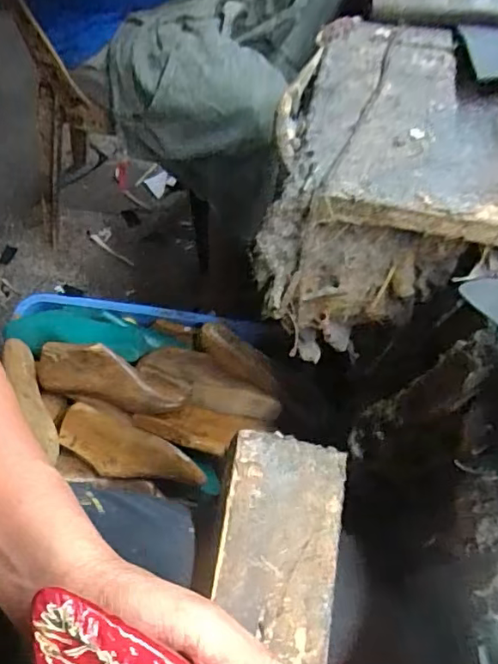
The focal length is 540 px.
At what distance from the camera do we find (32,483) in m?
0.262

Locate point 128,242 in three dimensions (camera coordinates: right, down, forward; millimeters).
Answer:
(-310, -211, 1347)

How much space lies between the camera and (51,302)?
0.904m

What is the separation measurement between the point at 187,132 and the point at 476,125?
1.495 ft

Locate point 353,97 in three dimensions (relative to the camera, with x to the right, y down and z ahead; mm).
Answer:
(74, -186, 518)

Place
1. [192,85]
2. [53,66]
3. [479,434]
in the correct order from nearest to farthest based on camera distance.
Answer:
[479,434]
[192,85]
[53,66]

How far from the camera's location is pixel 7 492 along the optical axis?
0.254 meters

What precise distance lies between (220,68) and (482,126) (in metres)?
0.433

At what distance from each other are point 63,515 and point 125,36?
2.658 ft

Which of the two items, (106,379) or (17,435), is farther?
(106,379)

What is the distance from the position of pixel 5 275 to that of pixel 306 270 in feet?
3.301

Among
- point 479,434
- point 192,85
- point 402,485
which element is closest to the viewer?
point 479,434

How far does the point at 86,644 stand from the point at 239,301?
3.416 feet

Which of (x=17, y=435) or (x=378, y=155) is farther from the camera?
(x=378, y=155)

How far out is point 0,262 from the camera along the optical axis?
1.280m

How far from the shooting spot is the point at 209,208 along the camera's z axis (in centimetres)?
92.5

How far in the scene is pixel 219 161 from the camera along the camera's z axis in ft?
2.874

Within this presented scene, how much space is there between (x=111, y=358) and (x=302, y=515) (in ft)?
1.359

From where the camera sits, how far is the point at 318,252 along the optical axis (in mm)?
475

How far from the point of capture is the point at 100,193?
1.421 metres

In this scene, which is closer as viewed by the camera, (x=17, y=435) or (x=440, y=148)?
(x=17, y=435)

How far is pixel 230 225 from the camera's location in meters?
0.975

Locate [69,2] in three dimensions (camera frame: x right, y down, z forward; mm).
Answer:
(-274, -475, 838)
